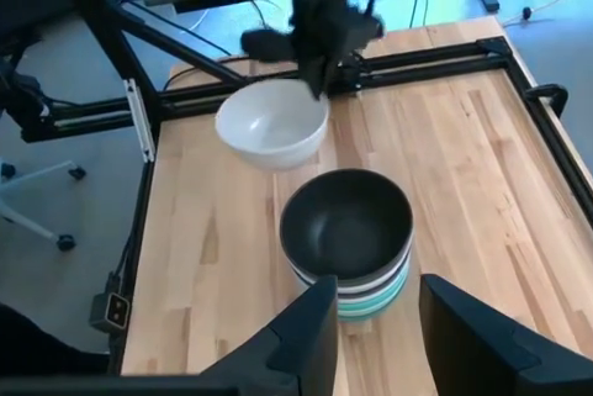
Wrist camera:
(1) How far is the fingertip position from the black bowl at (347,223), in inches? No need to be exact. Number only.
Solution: 16
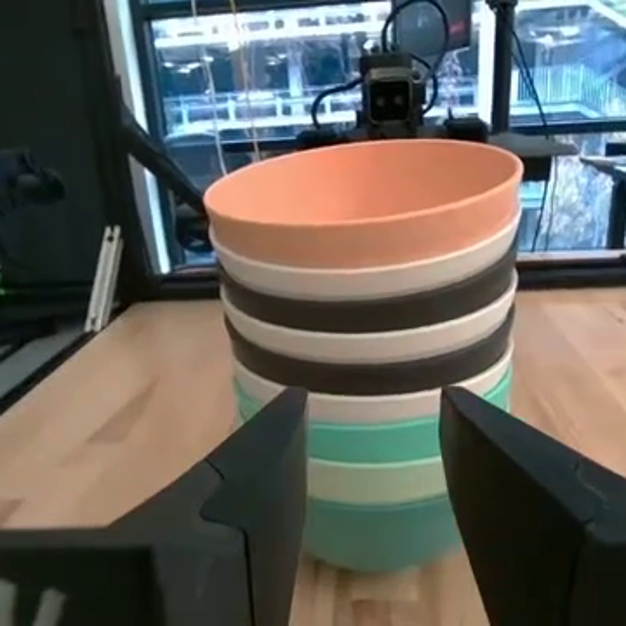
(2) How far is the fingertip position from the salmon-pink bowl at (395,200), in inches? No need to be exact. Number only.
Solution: 10
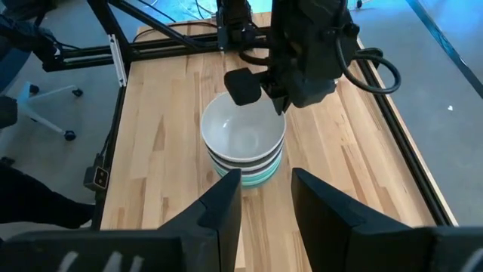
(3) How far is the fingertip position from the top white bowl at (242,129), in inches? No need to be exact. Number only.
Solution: 16
